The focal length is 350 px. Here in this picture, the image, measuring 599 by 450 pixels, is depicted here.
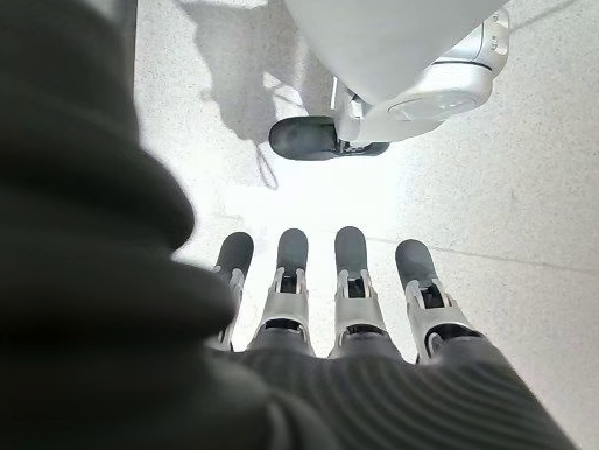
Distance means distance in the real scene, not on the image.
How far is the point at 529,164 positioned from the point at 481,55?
35.2cm

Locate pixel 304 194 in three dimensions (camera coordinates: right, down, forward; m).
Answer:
(0.007, -0.047, 0.529)

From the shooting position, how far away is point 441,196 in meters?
0.520

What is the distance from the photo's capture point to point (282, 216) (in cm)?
53.7

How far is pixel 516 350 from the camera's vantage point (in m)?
0.550

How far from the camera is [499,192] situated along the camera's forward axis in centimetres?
51.2

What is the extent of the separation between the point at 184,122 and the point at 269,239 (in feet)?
0.696

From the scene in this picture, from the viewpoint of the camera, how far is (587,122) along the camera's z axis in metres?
0.484

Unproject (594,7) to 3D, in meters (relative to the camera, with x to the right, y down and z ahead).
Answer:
(0.377, -0.278, 0.458)

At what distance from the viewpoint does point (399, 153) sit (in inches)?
20.18

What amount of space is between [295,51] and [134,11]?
216 millimetres

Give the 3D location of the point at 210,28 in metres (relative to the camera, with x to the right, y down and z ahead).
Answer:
(-0.122, -0.266, 0.483)

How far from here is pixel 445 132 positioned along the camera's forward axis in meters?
0.503

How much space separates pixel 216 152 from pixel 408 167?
28.4 cm

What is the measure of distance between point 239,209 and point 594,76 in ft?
1.694

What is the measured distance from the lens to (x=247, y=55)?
49.0 cm

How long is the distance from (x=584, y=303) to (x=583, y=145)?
0.236m

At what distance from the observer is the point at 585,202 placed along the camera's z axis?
503 millimetres
